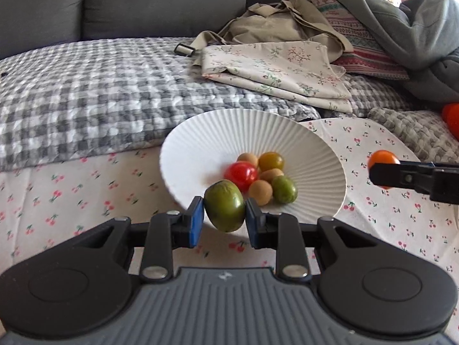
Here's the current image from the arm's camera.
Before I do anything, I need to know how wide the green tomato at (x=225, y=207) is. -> 2.5 centimetres
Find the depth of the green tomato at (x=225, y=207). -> 13.9 centimetres
